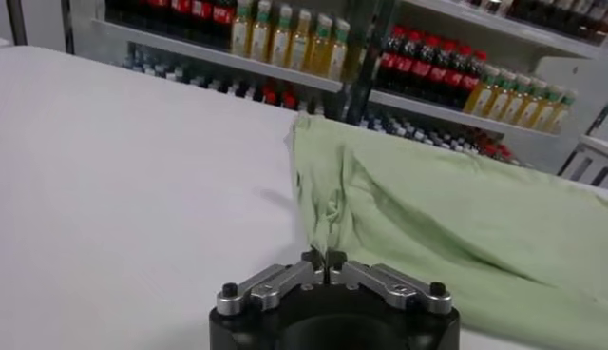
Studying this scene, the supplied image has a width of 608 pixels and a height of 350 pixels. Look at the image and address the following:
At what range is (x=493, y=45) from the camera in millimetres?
1501

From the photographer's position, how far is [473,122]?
1.300 metres

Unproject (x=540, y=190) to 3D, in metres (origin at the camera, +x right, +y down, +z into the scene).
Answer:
(0.382, 0.017, 0.503)

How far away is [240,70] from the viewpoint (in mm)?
1382

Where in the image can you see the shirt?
(446,219)

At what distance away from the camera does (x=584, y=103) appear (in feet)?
4.217

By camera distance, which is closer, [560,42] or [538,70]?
[560,42]

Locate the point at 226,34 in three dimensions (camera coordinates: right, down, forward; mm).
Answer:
(-280, -523, 1124)

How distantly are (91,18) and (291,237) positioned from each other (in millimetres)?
1194

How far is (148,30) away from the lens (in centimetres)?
108.0

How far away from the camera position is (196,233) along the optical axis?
231 mm

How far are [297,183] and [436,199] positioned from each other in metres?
0.184

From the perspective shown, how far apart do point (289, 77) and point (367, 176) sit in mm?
872

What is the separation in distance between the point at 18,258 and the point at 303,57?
1.114 metres

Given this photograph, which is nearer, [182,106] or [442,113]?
[182,106]

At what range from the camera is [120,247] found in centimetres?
20.2

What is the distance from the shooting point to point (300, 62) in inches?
45.98

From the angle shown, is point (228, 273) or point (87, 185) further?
point (87, 185)
